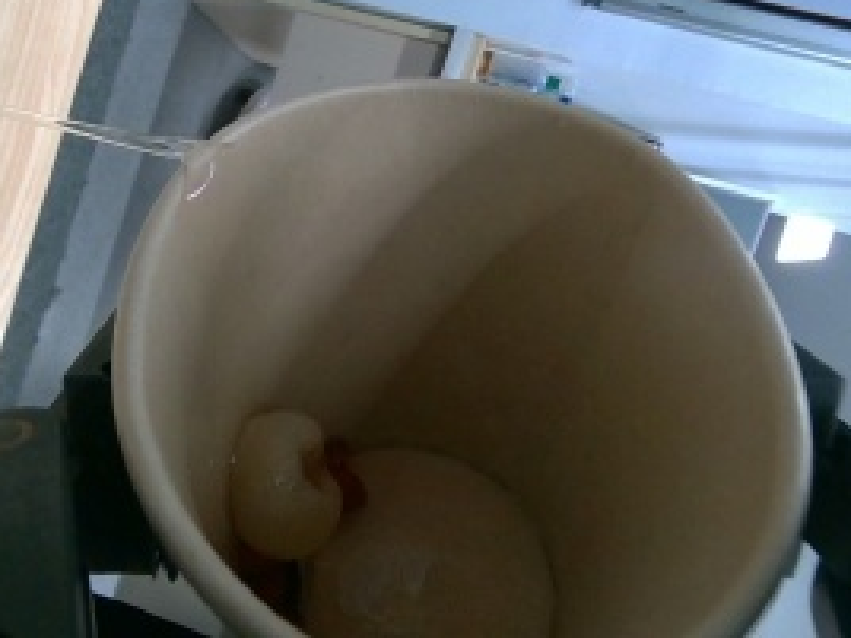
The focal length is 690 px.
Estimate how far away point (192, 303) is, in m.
0.087
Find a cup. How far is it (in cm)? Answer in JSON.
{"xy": [436, 268], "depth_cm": 12.6}
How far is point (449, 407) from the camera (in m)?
0.150
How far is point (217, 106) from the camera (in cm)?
199.6
